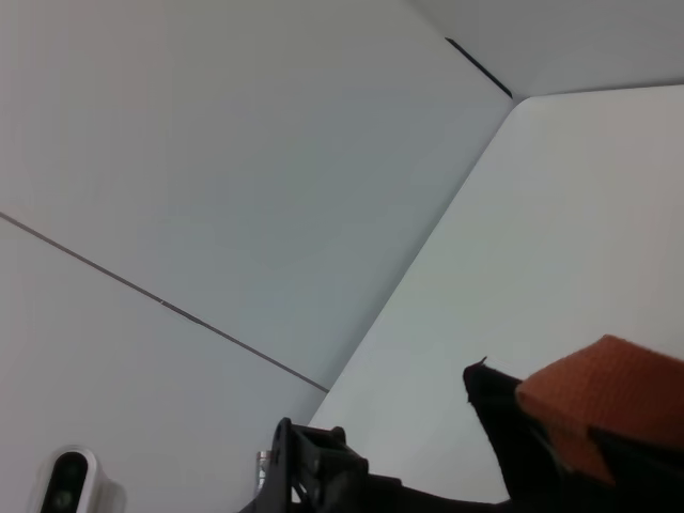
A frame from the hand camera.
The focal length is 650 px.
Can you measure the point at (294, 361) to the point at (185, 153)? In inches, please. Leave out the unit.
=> 10.4
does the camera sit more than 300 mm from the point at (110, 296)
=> Yes
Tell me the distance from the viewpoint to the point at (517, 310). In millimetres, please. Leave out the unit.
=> 551
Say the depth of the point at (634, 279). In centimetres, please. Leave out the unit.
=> 46.6
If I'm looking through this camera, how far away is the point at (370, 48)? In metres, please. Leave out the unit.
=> 0.702
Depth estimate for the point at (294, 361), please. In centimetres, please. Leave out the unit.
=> 74.6
